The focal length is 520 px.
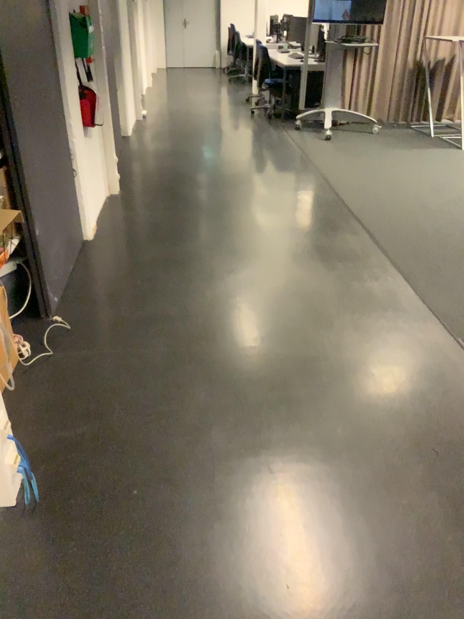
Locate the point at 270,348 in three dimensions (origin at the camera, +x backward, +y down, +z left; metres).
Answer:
(-2.49, 0.22, -0.19)

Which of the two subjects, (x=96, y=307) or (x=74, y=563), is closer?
(x=74, y=563)

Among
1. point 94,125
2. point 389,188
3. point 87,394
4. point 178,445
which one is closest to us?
point 178,445

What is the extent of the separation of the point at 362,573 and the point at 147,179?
411 centimetres

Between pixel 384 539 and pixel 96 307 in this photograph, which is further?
pixel 96 307

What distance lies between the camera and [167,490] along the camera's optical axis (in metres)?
1.75

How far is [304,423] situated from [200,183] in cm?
322

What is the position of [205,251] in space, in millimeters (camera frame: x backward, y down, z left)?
(-3465, -344, 172)

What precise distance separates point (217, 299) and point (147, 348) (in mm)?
574

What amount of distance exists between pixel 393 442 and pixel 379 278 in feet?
4.62

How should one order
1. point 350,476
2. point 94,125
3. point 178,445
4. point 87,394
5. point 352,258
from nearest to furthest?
point 350,476 → point 178,445 → point 87,394 → point 352,258 → point 94,125

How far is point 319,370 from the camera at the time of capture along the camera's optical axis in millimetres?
2346

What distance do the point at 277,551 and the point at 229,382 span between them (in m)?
0.83

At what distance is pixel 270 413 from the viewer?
2096mm

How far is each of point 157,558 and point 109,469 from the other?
40cm

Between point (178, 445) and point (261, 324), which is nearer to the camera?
point (178, 445)

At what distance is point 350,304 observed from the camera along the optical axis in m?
2.86

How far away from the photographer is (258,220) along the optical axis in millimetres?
3982

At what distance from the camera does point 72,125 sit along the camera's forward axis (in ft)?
10.7

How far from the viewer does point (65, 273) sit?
2.92 metres

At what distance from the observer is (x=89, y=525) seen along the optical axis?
164 centimetres

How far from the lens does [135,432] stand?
199 cm

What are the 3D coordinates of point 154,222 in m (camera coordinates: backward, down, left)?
(-3.93, -0.61, 0.58)
